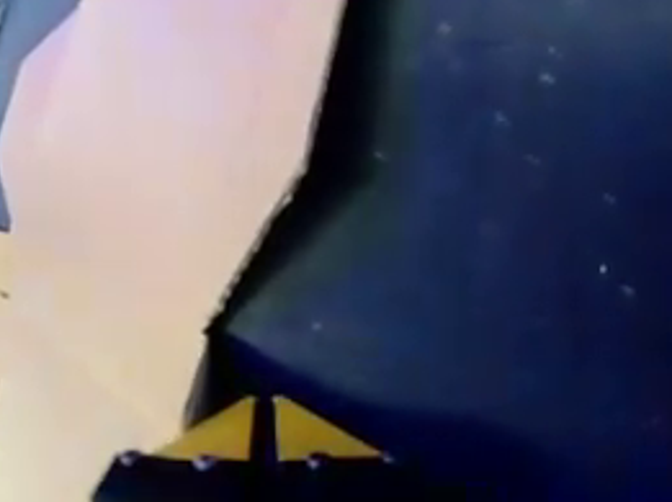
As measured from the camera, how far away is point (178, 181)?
15.7 centimetres

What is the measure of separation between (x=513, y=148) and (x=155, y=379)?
117mm

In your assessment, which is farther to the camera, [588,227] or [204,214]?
[204,214]

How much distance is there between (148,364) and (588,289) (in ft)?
0.408

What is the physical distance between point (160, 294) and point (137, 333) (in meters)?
0.019

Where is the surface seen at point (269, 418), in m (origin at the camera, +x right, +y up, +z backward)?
(-0.013, -0.036, -0.111)

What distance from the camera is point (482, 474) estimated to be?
90mm

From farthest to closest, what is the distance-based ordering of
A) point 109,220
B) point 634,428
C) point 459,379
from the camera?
point 109,220
point 459,379
point 634,428

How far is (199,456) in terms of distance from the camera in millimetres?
84

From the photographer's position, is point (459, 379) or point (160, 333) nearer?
point (459, 379)

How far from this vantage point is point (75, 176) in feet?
0.695

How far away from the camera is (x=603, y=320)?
0.081m

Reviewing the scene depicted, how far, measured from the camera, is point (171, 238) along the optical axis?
0.154 meters

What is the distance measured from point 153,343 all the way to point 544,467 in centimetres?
11.5

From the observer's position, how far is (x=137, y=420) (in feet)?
0.512

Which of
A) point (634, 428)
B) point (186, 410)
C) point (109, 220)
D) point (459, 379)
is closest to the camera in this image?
point (634, 428)

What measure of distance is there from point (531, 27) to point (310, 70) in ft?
0.158

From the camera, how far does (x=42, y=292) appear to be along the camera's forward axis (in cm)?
21.9

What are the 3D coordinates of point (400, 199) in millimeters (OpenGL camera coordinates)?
(13, 10, -112)

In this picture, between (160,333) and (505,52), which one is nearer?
(505,52)

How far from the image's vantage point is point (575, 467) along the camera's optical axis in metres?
0.080

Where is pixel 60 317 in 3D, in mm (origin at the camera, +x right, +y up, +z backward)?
(-114, -30, -204)

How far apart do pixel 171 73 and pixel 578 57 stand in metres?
0.136
